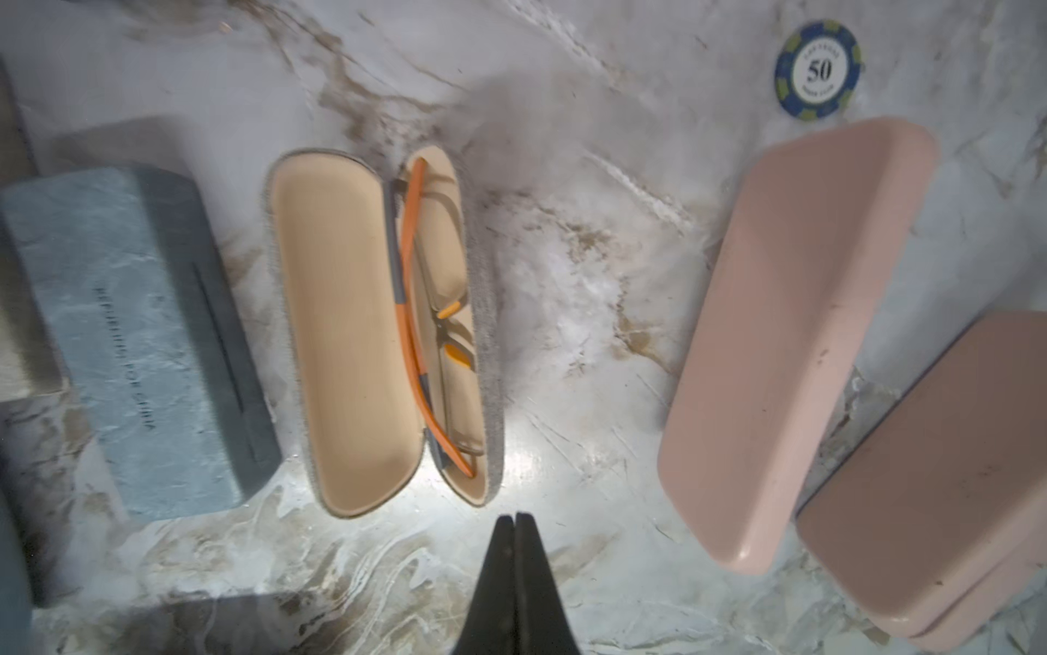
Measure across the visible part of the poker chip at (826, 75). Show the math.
Physical span ≈ 4.1 cm
Opposite edges: (780, 52), (854, 89)
Span in the image = √((854 - 780)² + (89 - 52)²) = 83 px
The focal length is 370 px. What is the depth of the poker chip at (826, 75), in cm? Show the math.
Distance = focal length × physical span / span in the image = 370 × 4.1 / 83 = 18.3 cm
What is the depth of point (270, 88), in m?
0.182
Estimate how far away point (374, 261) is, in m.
0.178
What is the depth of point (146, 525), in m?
0.232
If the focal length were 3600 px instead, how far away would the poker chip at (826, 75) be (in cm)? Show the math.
Distance = focal length × physical span / span in the image = 3600 × 4.1 / 83 = 177.8 cm
